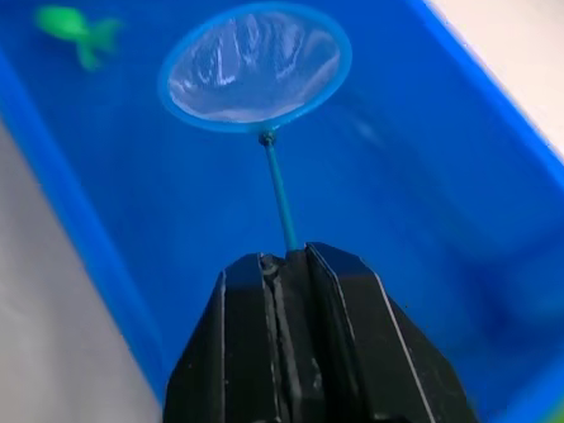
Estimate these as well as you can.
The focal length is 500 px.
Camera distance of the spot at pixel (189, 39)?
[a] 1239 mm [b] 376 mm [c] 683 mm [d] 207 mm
[d] 207 mm
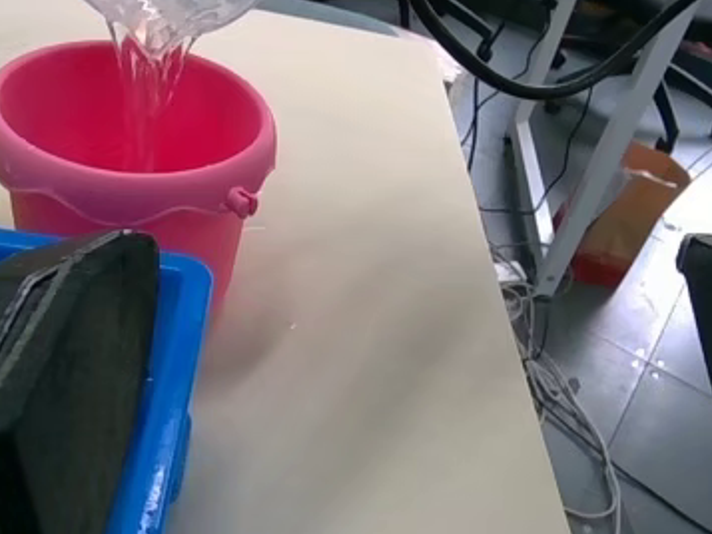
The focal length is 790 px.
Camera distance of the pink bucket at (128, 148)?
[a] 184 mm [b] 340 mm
[b] 340 mm
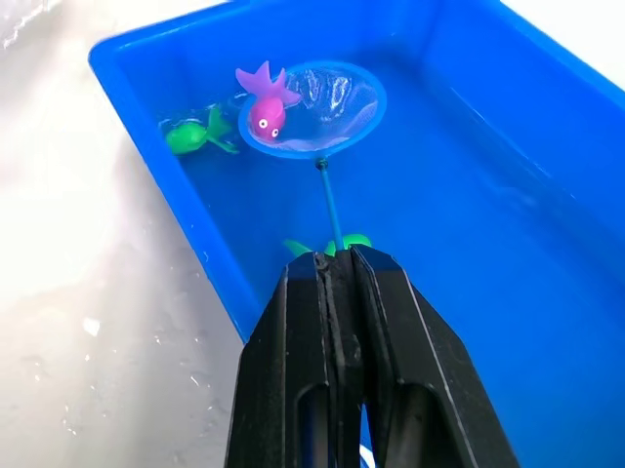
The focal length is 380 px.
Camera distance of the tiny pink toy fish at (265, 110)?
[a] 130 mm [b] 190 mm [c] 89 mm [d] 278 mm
[b] 190 mm
